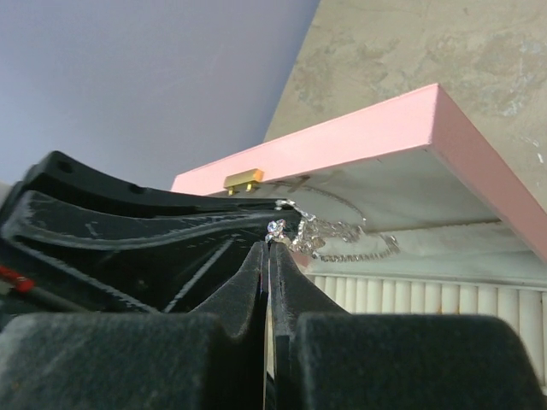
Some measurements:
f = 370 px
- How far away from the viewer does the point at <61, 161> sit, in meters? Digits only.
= 0.168
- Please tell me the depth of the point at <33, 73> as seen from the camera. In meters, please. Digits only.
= 0.486
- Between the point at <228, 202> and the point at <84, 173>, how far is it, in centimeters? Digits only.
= 6.8
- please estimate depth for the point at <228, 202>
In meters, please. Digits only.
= 0.183
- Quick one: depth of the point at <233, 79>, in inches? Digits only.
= 24.6
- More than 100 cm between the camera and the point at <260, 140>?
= Nope.
